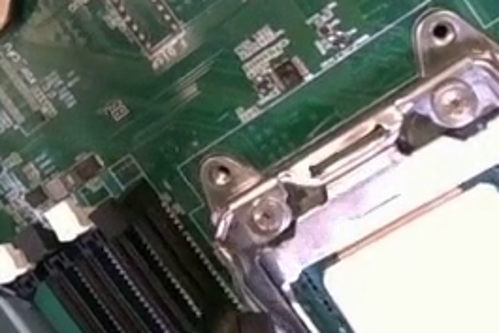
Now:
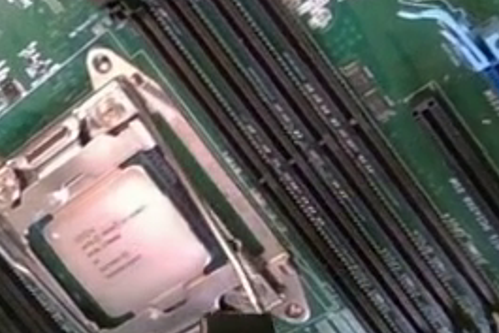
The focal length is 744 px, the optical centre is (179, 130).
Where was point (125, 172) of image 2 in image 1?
[467, 194]
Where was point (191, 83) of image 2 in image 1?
out of view
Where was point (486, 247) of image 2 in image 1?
out of view
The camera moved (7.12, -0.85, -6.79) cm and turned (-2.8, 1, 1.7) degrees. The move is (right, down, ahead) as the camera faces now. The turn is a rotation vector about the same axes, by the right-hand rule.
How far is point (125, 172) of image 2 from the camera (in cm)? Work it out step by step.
Match in image 1: (467, 194)
Lens distortion: small
Without the rotation = (467, 194) rotated by (2.8, -1, -1.7) degrees = (453, 149)
Shift in x = 453 - 125 = 328 px
Pixels from centre = 453 - 179 = 274 px
Depth = (focal length * move right - pixels from centre * move ahead) / shift = (744 * 7.12 - 274 * (-6.79)) / 328 = (5297.28 - (-1860.46)) / 328 = 7157.74 / 328 = 21.8 cm
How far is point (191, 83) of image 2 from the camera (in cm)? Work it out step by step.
Match in image 1: out of view, so can't triangulate
Depth by eye ~ 20.7 cm
